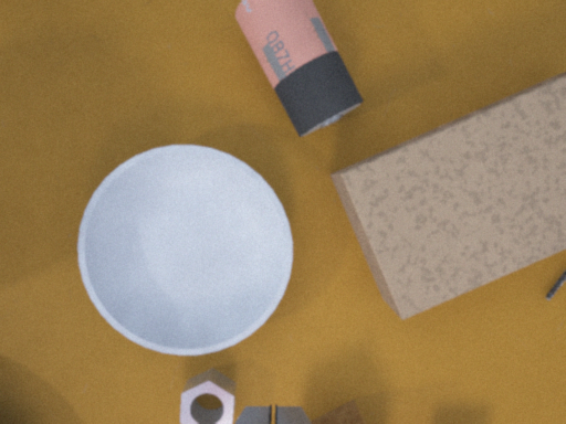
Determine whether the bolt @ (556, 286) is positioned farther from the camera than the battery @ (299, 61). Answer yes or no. yes
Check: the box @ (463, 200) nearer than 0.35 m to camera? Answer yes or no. yes
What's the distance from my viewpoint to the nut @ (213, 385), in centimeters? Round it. It's about 20 cm away.
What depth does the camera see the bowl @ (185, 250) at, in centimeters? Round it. Estimated at 20 cm.
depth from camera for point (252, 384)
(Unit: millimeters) Looks like 211 mm.
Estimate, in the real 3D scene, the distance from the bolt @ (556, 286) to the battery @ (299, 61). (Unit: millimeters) Straight line: 174 mm.
